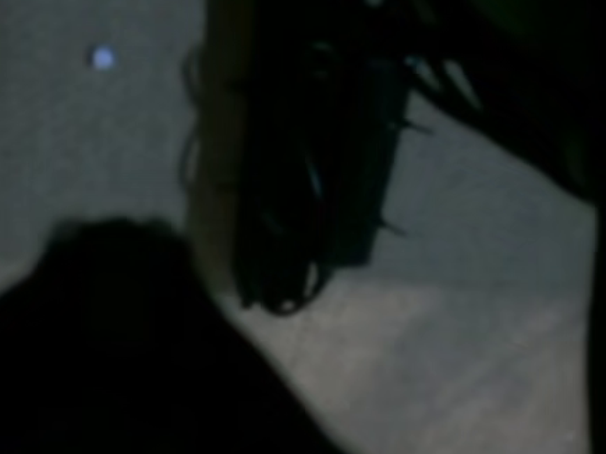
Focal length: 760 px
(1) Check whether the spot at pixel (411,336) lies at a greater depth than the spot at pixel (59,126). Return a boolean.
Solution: true
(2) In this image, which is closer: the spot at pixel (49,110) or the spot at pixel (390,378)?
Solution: the spot at pixel (49,110)
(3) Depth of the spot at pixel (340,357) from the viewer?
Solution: 366 mm
